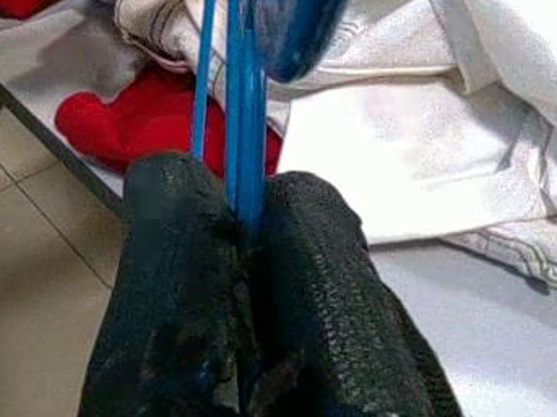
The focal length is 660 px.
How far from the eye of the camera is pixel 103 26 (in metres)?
0.418

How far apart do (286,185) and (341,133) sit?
204mm

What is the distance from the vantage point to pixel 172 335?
0.198 feet

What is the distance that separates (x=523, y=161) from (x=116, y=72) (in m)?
0.232

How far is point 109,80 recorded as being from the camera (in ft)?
1.244

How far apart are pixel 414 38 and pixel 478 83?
0.034 m

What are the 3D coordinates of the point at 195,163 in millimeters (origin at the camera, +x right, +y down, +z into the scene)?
(-12, -6, 88)

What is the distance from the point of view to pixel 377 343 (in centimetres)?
6.4

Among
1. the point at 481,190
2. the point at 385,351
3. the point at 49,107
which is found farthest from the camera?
the point at 49,107

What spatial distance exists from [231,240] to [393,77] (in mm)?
237

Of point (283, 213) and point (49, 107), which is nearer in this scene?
point (283, 213)

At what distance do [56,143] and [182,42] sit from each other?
95mm

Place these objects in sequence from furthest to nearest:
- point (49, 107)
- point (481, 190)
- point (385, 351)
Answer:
point (49, 107)
point (481, 190)
point (385, 351)

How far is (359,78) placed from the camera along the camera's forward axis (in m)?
0.296

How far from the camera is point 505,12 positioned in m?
0.263

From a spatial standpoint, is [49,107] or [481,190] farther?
[49,107]

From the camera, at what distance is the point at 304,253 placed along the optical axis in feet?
0.241

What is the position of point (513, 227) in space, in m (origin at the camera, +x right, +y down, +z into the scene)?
(0.097, 0.007, 0.291)

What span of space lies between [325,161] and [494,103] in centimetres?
9.2

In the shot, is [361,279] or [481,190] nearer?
[361,279]

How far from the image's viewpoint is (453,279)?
31.2 centimetres

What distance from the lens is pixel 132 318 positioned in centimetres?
6.3

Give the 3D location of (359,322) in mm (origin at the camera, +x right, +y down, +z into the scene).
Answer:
(7, 11, 66)
